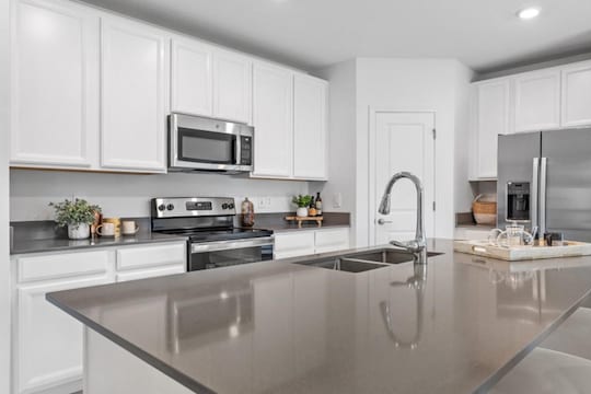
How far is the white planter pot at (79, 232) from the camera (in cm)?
256.6
